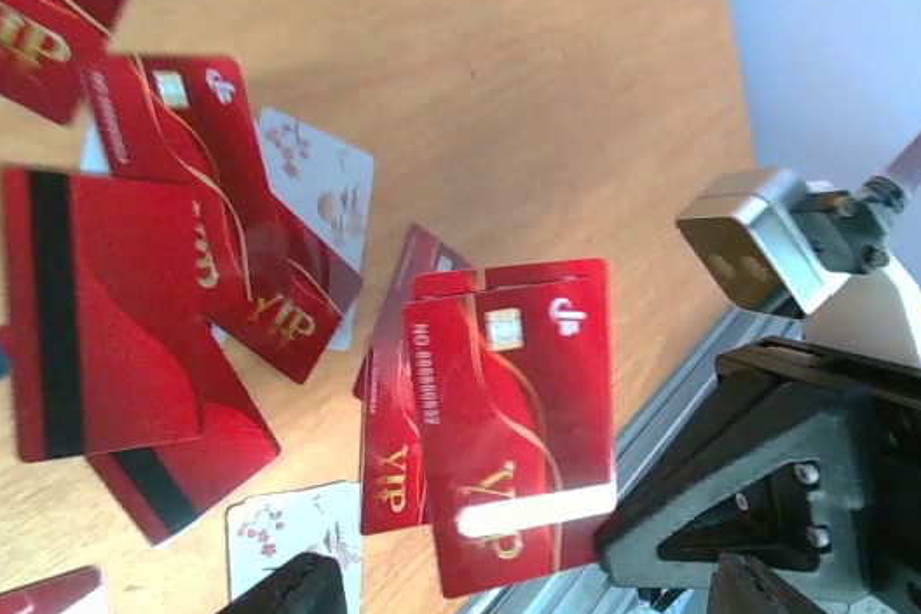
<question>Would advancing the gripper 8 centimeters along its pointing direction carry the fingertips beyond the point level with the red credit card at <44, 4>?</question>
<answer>no</answer>
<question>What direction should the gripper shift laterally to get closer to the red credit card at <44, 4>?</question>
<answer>left</answer>
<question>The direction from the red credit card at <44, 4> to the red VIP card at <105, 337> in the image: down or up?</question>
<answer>down</answer>
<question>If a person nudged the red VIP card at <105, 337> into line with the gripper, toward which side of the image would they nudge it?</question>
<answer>right</answer>
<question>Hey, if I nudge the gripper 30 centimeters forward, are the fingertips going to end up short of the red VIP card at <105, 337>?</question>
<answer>no</answer>
